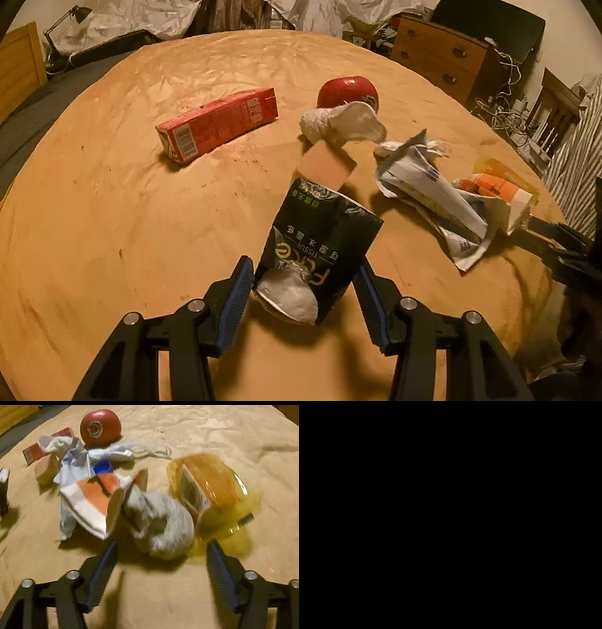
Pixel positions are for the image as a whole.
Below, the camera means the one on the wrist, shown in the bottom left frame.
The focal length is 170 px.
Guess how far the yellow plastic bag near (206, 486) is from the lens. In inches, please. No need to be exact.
Around 5 inches.
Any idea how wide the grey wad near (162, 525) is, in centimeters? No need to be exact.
My estimate is 6 centimeters.
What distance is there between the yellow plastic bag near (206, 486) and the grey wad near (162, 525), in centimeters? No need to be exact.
4 centimeters
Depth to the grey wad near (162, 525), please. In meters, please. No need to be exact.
Around 0.12 meters.
